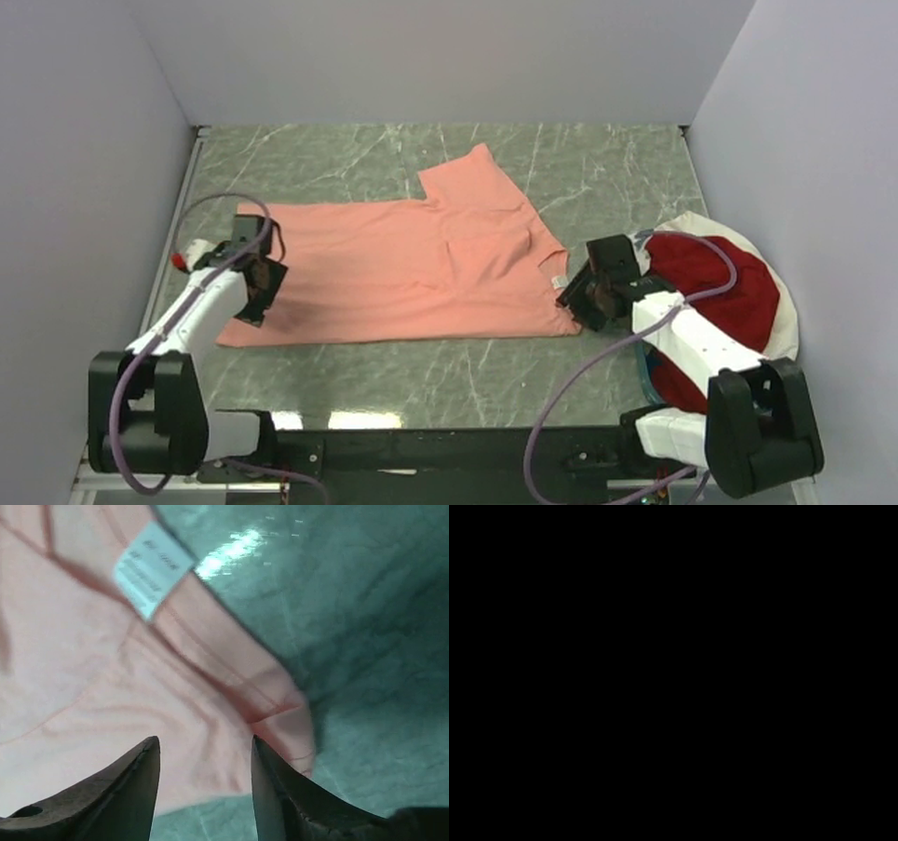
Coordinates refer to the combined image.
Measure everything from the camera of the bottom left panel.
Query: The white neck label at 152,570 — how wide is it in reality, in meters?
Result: About 0.033 m
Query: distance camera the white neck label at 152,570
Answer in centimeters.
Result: About 15.7 cm
